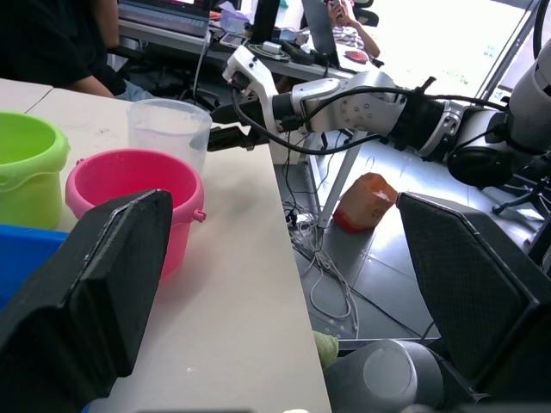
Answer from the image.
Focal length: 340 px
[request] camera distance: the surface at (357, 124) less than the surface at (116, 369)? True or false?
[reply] false
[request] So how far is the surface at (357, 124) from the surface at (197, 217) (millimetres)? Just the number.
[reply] 218
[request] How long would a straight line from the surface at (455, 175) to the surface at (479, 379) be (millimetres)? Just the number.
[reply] 345
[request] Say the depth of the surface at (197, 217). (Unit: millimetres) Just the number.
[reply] 260
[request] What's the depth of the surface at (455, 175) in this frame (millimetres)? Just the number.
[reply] 366
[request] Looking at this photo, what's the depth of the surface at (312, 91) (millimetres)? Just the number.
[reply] 371
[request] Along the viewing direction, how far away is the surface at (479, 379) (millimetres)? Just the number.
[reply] 67
